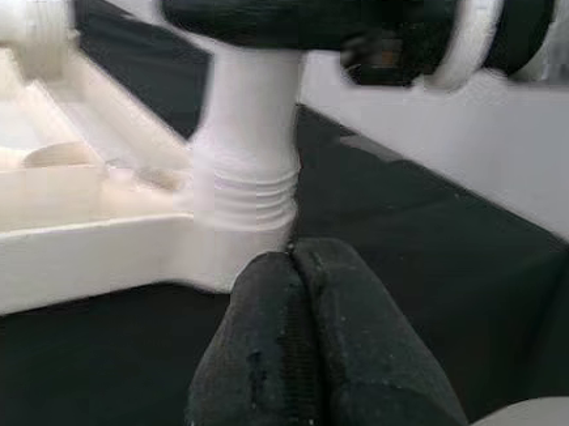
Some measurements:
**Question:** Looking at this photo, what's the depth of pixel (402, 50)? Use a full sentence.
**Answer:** Seen from the camera, pixel (402, 50) lies at a depth of 20.4 cm.

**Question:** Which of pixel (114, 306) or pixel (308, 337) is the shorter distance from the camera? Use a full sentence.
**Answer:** Comparing how far pixel (114, 306) and pixel (308, 337) are from the camera, the nearer is pixel (308, 337).

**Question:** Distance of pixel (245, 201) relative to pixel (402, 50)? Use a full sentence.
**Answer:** The straight-line distance between pixel (402, 50) and pixel (245, 201) is 9.8 cm.

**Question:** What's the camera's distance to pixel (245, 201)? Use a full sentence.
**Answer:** The camera sees pixel (245, 201) at a depth of 25.2 cm.

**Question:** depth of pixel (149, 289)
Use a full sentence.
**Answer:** The z-distance from the camera to pixel (149, 289) is 26.0 cm.

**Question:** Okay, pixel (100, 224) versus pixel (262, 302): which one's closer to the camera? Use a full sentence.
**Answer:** Between pixel (100, 224) and pixel (262, 302), the one closer to the camera is pixel (262, 302).

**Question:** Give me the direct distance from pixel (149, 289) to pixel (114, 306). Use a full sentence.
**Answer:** distance from pixel (149, 289) to pixel (114, 306) is roughly 2.1 cm

